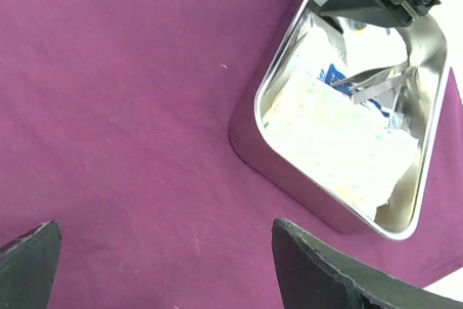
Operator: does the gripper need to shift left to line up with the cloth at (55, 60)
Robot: yes
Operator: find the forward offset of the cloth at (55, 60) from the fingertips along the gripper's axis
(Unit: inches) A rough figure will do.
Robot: 5
